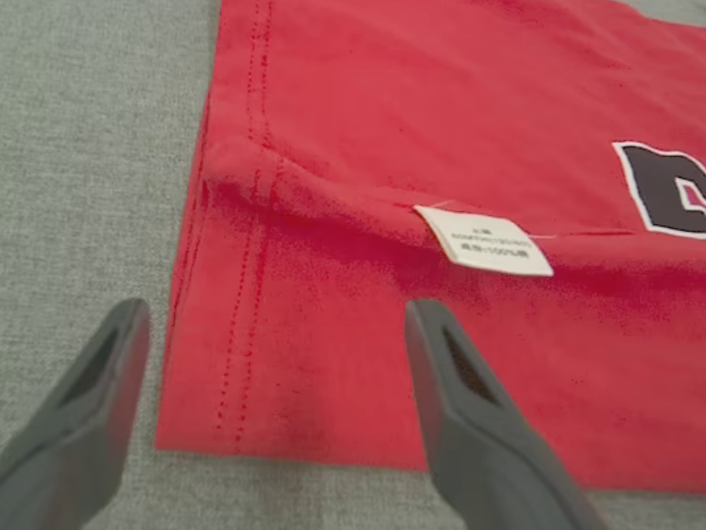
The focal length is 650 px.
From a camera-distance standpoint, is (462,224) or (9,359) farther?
(462,224)

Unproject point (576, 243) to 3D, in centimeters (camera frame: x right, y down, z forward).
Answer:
(5.8, -0.6, 18.0)

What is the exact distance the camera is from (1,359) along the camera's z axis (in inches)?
5.40

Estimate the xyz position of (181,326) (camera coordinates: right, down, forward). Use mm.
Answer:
(-40, 14, 147)

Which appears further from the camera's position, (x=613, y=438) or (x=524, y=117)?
(x=524, y=117)

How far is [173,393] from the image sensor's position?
0.139m

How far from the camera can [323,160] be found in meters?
0.184

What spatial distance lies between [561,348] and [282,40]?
0.130m

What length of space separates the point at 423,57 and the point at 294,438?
5.74 inches

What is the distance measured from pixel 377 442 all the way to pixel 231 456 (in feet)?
0.111

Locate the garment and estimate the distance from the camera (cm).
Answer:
(484, 99), 22.7 cm

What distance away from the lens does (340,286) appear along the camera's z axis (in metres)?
0.166

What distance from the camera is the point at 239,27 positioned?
0.690 feet

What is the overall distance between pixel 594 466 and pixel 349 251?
7.8cm

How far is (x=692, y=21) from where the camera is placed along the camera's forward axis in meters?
0.337

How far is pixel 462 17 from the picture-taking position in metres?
0.253

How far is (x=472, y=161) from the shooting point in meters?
0.207

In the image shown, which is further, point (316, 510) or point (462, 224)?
point (462, 224)
